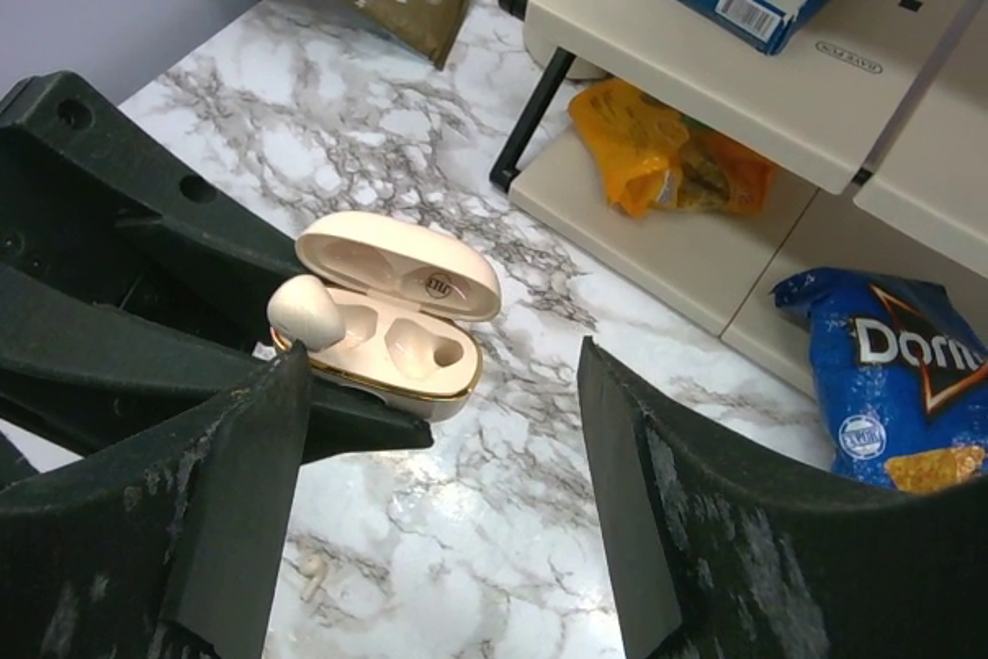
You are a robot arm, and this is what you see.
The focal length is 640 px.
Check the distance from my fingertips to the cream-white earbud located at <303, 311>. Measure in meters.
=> approx. 0.034 meters
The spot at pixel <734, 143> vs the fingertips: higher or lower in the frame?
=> higher
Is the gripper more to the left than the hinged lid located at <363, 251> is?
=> nope
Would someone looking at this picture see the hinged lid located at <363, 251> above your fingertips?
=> yep
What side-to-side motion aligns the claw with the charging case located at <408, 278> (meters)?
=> left 0.009 meters
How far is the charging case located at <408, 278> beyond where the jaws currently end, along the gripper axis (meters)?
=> approx. 0.024 meters
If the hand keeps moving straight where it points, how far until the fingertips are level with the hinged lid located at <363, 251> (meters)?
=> approx. 0.026 meters
